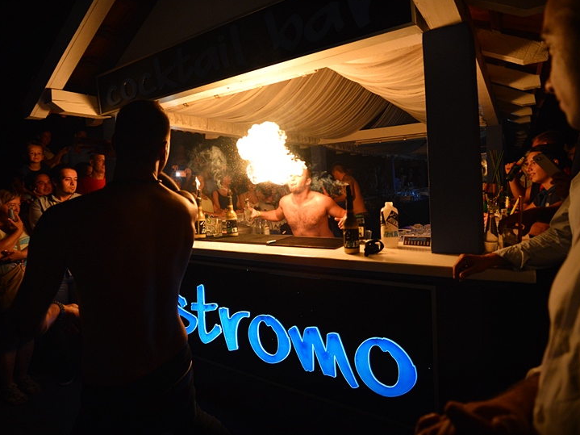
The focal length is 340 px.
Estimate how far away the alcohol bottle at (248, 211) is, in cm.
255.0
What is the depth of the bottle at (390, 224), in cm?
187.0
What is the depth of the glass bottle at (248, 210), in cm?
255.0
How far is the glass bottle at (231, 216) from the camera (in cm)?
262.0
